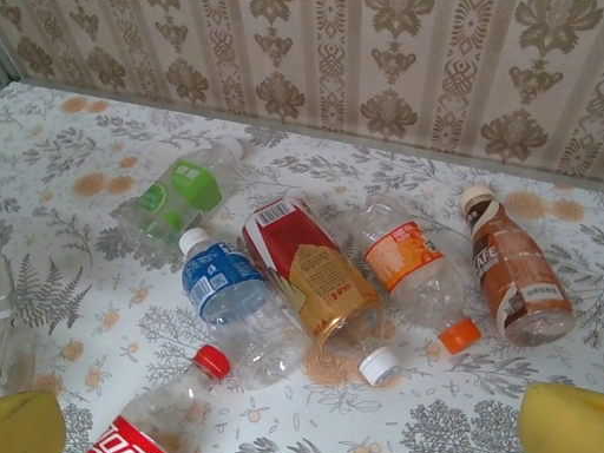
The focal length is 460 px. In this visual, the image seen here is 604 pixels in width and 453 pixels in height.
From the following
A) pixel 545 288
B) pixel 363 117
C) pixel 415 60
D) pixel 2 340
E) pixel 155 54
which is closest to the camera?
pixel 545 288

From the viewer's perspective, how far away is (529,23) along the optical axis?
429 millimetres

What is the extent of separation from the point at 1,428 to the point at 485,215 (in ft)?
1.412

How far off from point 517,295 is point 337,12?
1.086 ft

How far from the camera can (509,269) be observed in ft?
1.241

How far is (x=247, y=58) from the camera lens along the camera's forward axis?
57.2 cm

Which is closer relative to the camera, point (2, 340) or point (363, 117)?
point (2, 340)

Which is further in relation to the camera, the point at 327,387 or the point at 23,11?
the point at 23,11

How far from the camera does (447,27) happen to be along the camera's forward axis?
1.504ft

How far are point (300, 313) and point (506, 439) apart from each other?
0.603 feet

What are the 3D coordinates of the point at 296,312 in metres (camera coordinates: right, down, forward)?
(-0.005, 0.071, 0.383)

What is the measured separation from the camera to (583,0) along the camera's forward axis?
40.0 centimetres

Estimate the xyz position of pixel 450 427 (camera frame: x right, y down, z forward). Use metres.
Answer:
(0.115, 0.157, 0.358)

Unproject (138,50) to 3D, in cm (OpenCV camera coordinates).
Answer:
(-22.5, -24.3, 62.8)

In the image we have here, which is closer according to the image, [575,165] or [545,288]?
[545,288]

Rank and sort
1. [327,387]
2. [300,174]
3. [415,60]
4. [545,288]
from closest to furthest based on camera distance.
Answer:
1. [545,288]
2. [327,387]
3. [415,60]
4. [300,174]

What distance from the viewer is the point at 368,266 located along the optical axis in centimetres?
42.3

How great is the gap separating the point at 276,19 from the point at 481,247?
1.083 ft

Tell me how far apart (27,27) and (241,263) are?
0.556 meters

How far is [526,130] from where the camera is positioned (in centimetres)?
51.1

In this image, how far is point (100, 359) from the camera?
41.3cm

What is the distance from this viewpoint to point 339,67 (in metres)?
0.536

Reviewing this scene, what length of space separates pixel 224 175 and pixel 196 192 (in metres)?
0.064
